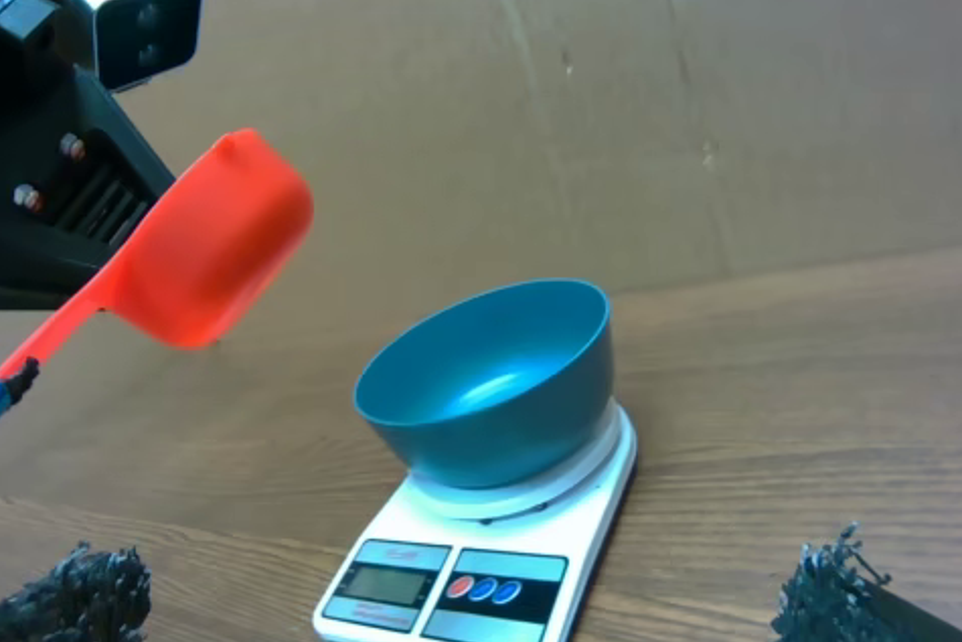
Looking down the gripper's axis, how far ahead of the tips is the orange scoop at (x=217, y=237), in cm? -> Looks like 8.7 centimetres.
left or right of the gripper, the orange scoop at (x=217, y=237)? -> Looks like left.
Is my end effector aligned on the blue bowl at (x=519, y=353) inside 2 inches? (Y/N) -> N
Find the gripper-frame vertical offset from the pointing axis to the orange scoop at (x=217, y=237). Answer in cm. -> You'd move 2.8 centimetres up.
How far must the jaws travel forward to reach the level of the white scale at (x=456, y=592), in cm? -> Still 18.9 centimetres.
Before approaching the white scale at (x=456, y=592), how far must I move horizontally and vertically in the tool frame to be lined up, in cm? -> Move the gripper 0.8 centimetres left and 18.9 centimetres down.
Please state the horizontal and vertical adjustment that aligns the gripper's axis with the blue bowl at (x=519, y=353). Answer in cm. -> The sideways and vertical offset from the gripper's axis to the blue bowl at (x=519, y=353) is 3.3 centimetres right and 13.2 centimetres down.
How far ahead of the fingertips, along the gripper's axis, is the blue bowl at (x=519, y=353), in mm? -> Close to 364 millimetres.
